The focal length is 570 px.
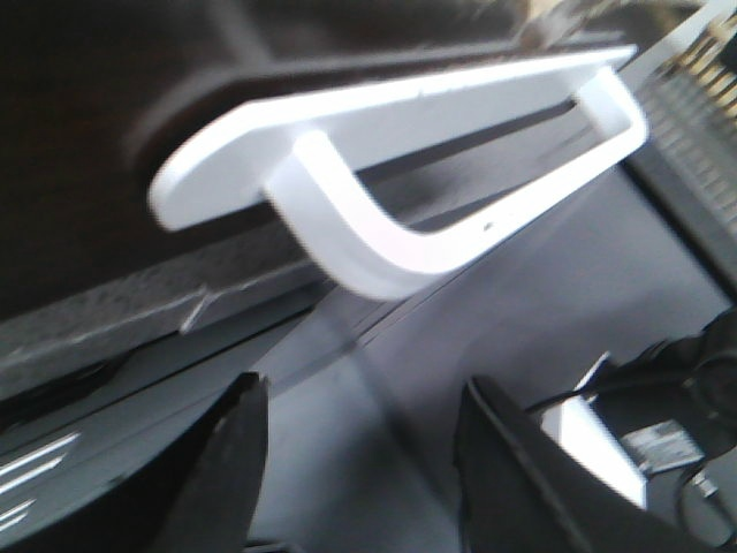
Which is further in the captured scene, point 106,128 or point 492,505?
point 492,505

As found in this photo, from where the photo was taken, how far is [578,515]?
0.07 m

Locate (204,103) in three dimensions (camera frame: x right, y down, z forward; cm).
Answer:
(-2.3, -2.1, 8.0)

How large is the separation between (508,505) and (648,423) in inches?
12.30

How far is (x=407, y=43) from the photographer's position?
10.4 cm

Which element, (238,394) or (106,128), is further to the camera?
(238,394)

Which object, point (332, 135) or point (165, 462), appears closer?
point (165, 462)

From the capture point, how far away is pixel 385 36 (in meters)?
0.10

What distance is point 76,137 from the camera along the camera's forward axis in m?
0.07

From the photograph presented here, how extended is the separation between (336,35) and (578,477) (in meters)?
0.07

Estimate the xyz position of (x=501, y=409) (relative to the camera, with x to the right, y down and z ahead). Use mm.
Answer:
(23, 27, 98)

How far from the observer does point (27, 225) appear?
0.08m

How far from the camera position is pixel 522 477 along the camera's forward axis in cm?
8.4

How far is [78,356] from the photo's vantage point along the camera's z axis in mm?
123

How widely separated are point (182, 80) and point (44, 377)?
83 millimetres

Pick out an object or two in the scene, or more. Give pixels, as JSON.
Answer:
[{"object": "small white label", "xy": [655, 445]}]

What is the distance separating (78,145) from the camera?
2.82 inches

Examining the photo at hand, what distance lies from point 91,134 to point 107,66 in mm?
10
